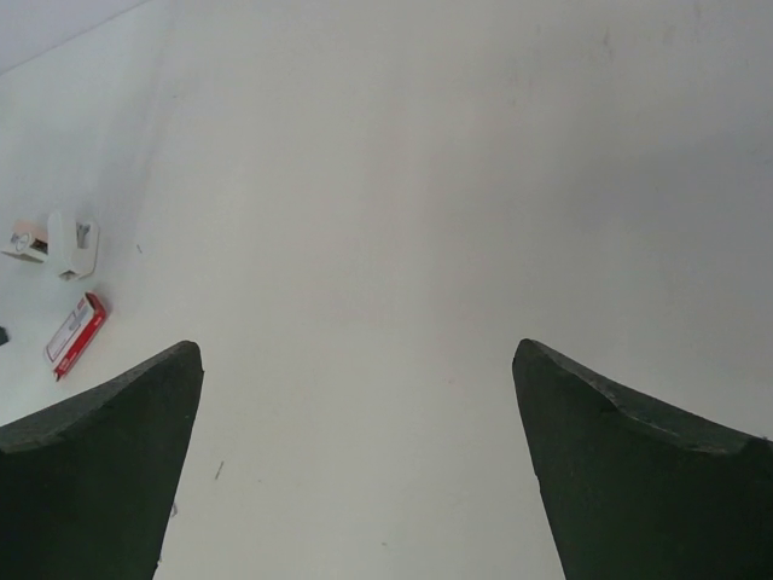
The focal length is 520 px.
Determine if the end effector, advanced 30 cm along its pointing direction, would still be short of the small red-and-white box seen at 69,343.
nope
Looking down from my wrist, is the small red-and-white box seen at 69,343 off to my left?
yep
